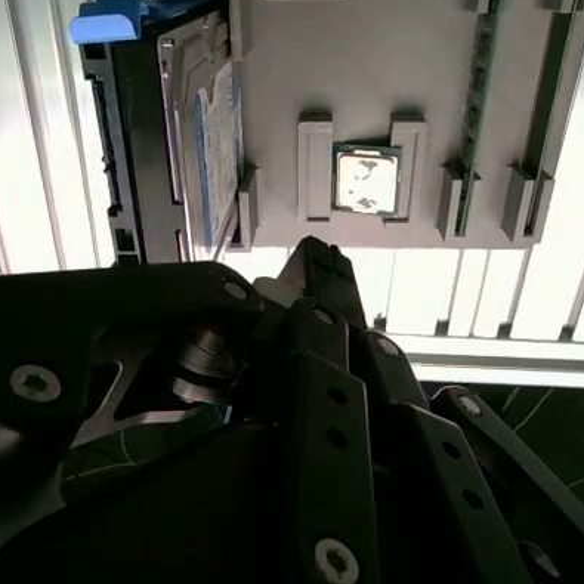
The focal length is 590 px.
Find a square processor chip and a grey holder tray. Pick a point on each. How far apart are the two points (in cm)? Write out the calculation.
Square processor chip: at (365, 179), depth ≈ 31.2 cm
Grey holder tray: at (398, 59), depth ≈ 28.8 cm
Gap in the image plane ≈ 5.6 cm
Depth gap = 31.2 - 28.8 = 2.4 cm
Total distance = sqrt(gap in the image plane^2 + depth gap^2) = sqrt(5.6^2 + 2.4^2) = 6.1 cm
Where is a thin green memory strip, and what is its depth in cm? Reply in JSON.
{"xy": [488, 59], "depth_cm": 26.7}
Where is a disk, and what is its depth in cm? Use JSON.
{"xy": [195, 130], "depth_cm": 19.5}
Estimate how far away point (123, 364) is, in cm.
9.9
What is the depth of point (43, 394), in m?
0.07
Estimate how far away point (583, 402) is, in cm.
141.7
